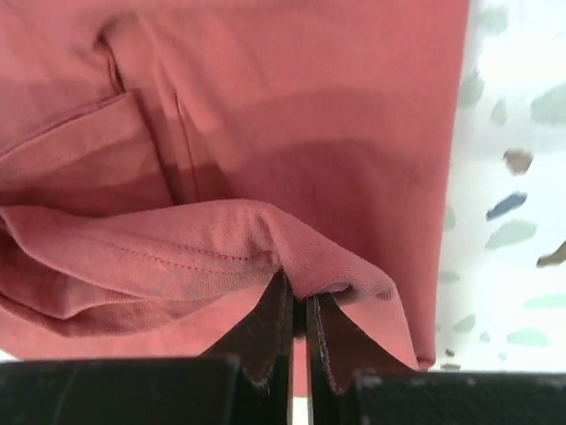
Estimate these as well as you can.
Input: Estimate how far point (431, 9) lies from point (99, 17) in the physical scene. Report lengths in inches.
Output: 4.1
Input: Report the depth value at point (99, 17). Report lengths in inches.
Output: 5.8
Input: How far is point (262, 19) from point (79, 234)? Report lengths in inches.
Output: 3.7
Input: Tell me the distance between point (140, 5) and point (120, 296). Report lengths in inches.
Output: 3.6
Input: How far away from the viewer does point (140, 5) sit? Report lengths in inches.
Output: 5.6
